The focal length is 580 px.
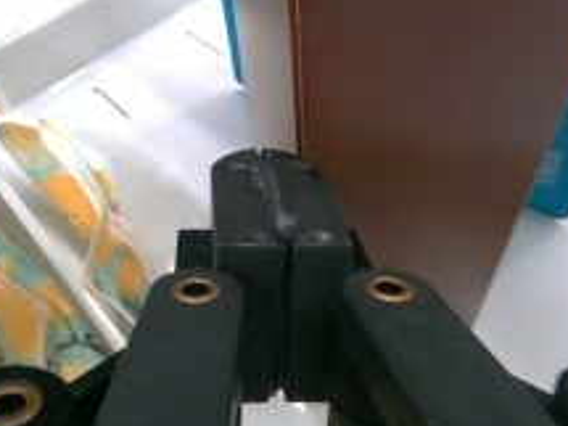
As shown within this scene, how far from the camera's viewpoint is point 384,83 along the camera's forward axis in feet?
0.31

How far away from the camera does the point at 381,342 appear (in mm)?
67

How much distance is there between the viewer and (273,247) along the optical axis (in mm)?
81

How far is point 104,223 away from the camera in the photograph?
0.667 ft

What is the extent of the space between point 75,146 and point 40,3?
0.20m

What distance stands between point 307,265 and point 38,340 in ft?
0.33

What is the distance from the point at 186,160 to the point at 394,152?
0.549 ft

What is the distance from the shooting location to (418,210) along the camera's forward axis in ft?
0.44

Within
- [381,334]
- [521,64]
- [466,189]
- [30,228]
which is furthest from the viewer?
[30,228]

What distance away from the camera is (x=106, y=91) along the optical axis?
0.30m

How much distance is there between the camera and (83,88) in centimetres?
30.1

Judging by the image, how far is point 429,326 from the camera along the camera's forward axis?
0.07 metres

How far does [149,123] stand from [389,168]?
0.625ft

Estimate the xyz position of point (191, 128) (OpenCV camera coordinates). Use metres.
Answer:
(-0.045, -0.041, 0.275)

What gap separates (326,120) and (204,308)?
0.137ft

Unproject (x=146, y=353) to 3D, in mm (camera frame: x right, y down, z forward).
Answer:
(-15, 15, 62)

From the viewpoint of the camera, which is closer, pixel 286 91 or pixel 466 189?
pixel 286 91

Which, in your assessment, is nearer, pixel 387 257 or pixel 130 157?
pixel 387 257

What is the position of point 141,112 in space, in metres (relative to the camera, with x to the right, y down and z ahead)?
(-0.073, -0.051, 0.285)

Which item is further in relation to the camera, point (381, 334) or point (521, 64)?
point (521, 64)

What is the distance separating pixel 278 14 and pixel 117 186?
185mm

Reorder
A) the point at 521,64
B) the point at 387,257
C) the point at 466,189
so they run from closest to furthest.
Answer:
the point at 521,64 → the point at 466,189 → the point at 387,257

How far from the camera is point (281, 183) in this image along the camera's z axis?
96mm
